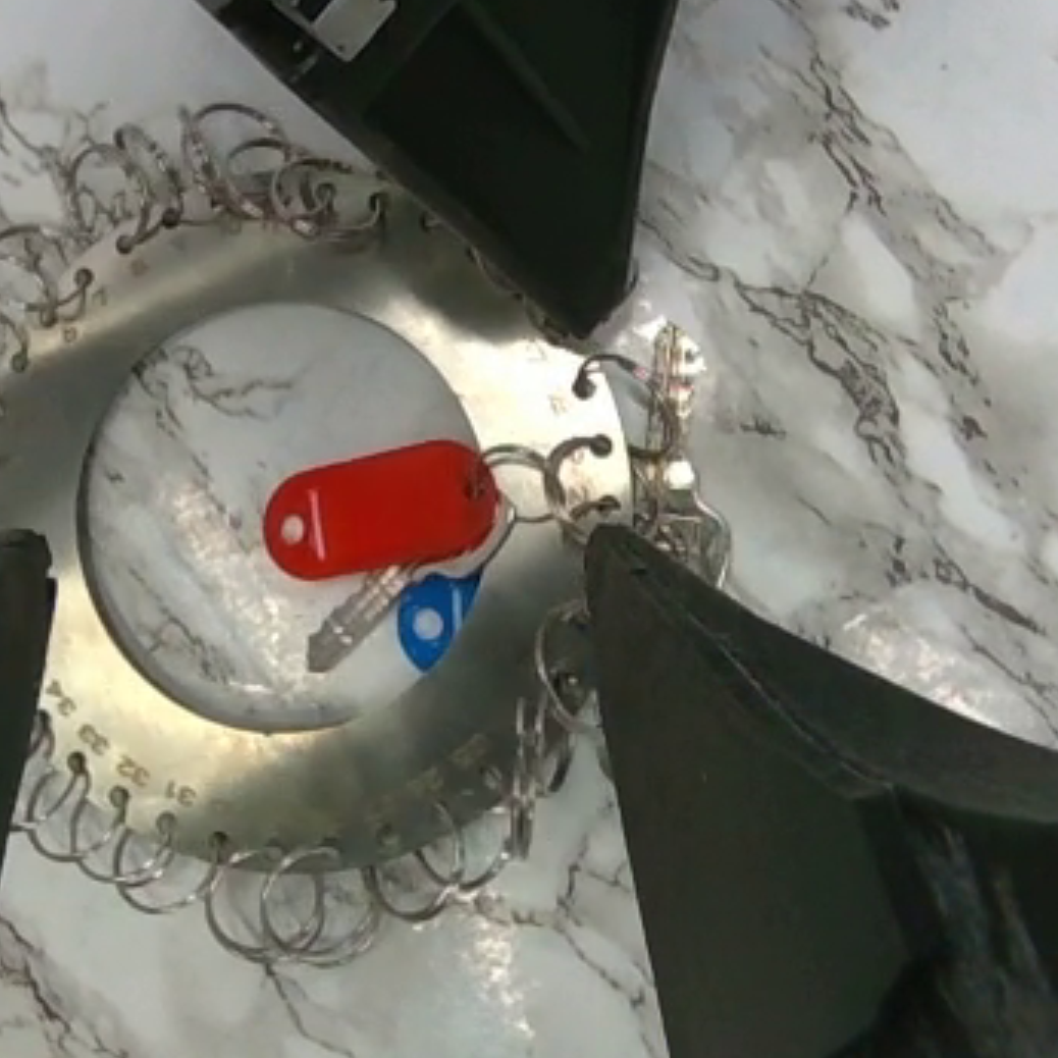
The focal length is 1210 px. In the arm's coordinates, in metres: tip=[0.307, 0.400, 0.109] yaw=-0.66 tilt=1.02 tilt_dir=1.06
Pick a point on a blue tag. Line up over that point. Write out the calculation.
Blue tag: at (435, 603)
Going straight down, the gripper lands at: (432, 557)
Error right in the image ≈ 0.000 m
Error up in the image ≈ -0.009 m
Image right, in the arm's axes = (cos(yaw), sin(yaw)) = (cos(-0.66), sin(-0.66)) = (0.790, -0.613)
Image up, in the arm's axes = (-sin(yaw), cos(yaw)) = (0.613, 0.790)
Move = error right · image right + error up · image up = 0.000 · (0.790, -0.613) + (-0.009) · (0.613, 0.790) = (-0.006, -0.007) m
Target = tip + move = (0.307, 0.400) + (-0.006, -0.007) = (0.301, 0.393) m
Length of the move = √((-0.006)² + (-0.007)²) = 0.009 m
Already lined up (within 0.02 m)? 0.009 < 0.02, so yes
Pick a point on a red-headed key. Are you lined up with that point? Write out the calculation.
Red-headed key: at (408, 506)
Going straight down, the gripper lands at: (432, 557)
Error right in the image ≈ -0.004 m
Error up in the image ≈ 0.011 m
Image right, in the arm's axes = (cos(yaw), sin(yaw)) = (cos(-0.66), sin(-0.66)) = (0.790, -0.613)
Image up, in the arm's axes = (-sin(yaw), cos(yaw)) = (0.613, 0.790)
Move = error right · image right + error up · image up = -0.004 · (0.790, -0.613) + 0.011 · (0.613, 0.790) = (0.004, 0.011) m
Target = tip + move = (0.307, 0.400) + (0.004, 0.011) = (0.311, 0.411) m
Length of the move = √(0.004² + 0.011²) = 0.012 m
Lined up (within 0.02 m)? 0.012 < 0.02, so yes
